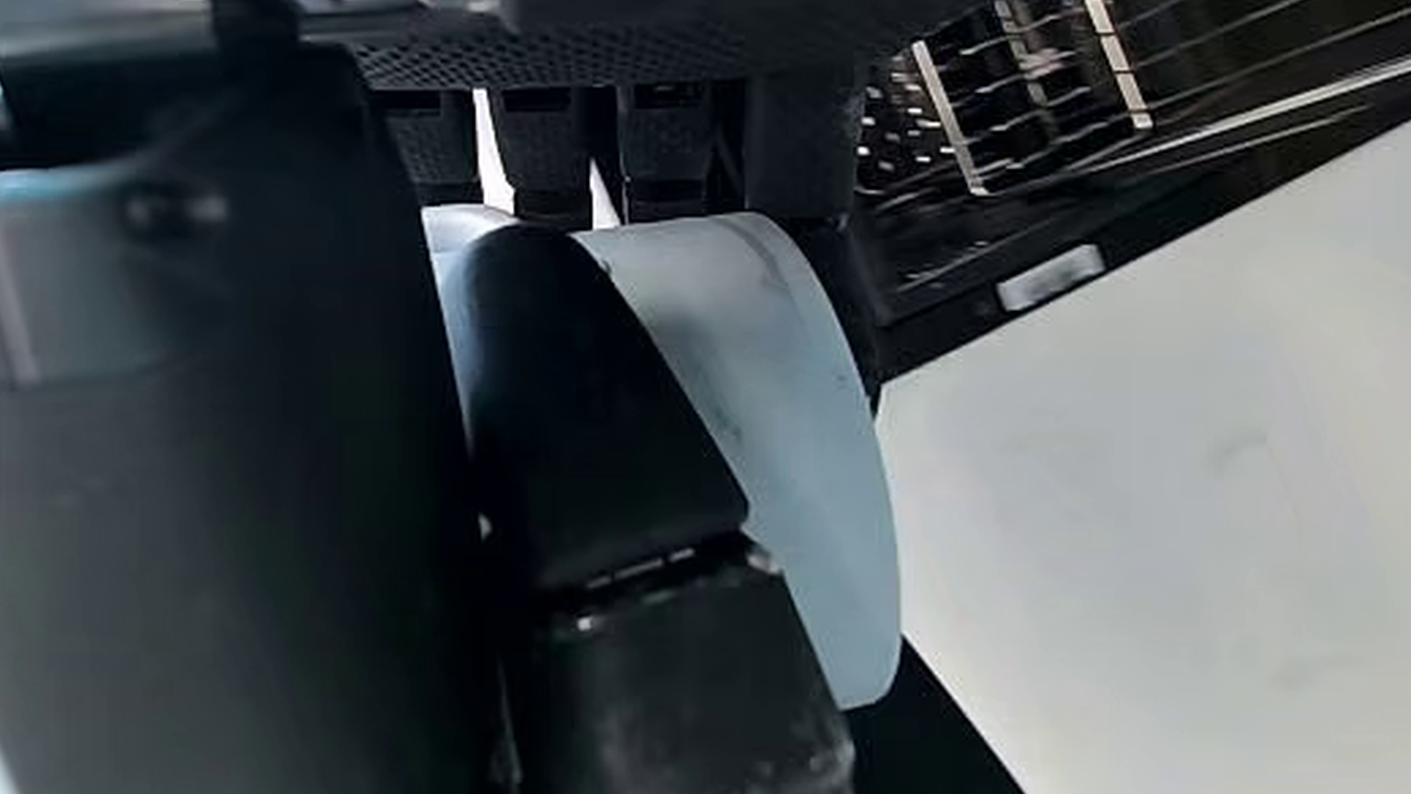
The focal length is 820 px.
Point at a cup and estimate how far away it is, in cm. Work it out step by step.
Position in the image: (789, 390)
Edges: (677, 220), (899, 614)
Size in the image = √((899 - 677)² + (614 - 220)²) = 452 px
Real size ≈ 5.5 cm
Depth = focal length × real size / size in the image = 820 × 5.5 / 452 = 10.0 cm
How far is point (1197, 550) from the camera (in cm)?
41.2
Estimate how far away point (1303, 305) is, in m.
0.447
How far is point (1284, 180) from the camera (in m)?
0.451
